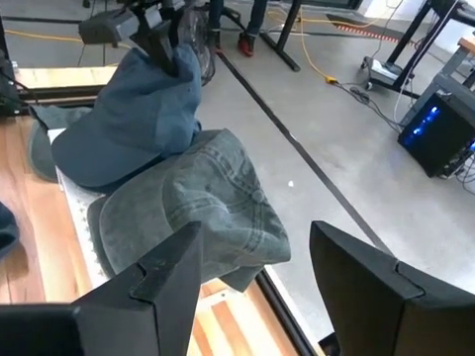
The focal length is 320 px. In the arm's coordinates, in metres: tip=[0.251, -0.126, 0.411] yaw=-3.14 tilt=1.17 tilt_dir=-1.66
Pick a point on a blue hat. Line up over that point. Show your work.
Blue hat: at (140, 127)
Going straight down, the gripper lands: below the picture
Error right in the picture ≈ -0.092 m
Error up in the picture ≈ 0.269 m
Picture right, in the arm's axes = (cos(yaw), sin(yaw)) = (cos(-3.14), sin(-3.14)) = (-1.000, -0.002)
Picture up, in the arm's axes = (-sin(yaw), cos(yaw)) = (0.002, -1.000)
Move = error right × picture right + error up × picture up = -0.092 × (-1.000, -0.002) + 0.269 × (0.002, -1.000) = (0.093, -0.269) m
Target = tip + move = (0.251, -0.126) + (0.093, -0.269) = (0.344, -0.395) m
Length of the move = √(0.093² + (-0.269)²) = 0.285 m
Lined up before moving (within 0.02 m)? 0.285 ≥ 0.02, so no
